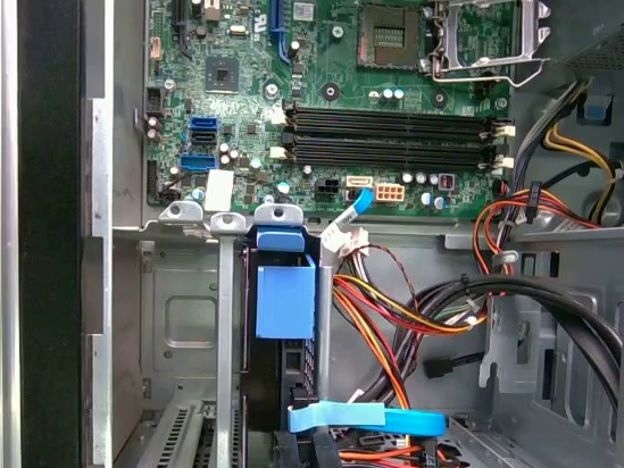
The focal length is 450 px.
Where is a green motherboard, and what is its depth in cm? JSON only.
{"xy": [231, 63], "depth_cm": 29.0}
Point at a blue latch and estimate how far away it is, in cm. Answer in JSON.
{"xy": [373, 417], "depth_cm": 15.6}
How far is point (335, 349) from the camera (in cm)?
32.3
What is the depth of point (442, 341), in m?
0.327
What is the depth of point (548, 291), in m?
0.240
